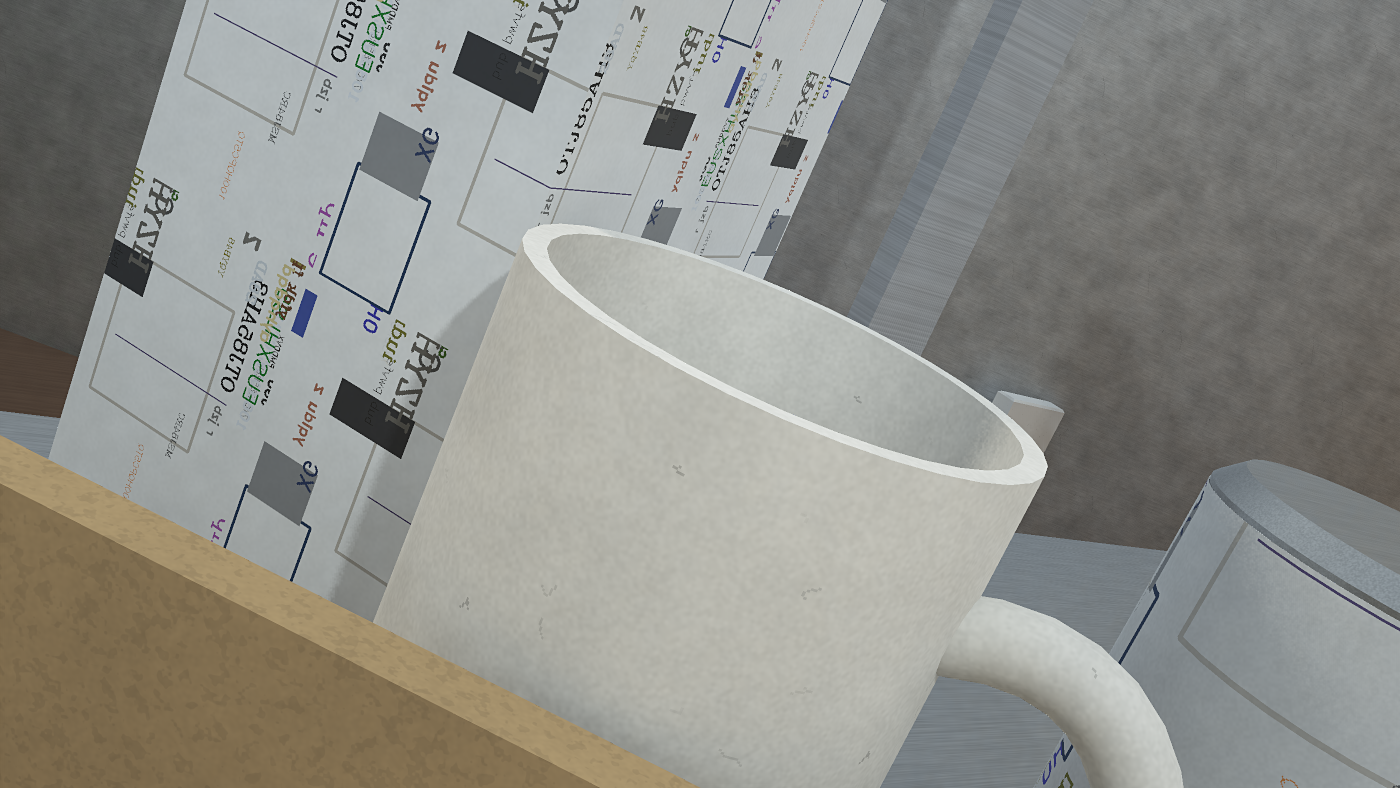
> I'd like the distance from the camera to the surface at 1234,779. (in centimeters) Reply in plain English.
Looks like 20cm.
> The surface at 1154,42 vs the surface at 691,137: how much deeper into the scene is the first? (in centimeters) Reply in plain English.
Depth difference is 216cm.
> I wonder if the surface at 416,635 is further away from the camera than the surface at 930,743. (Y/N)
N
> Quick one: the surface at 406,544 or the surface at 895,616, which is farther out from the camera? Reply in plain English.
The surface at 406,544 is further.
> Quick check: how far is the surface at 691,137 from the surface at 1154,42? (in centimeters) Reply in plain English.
My estimate is 238cm.
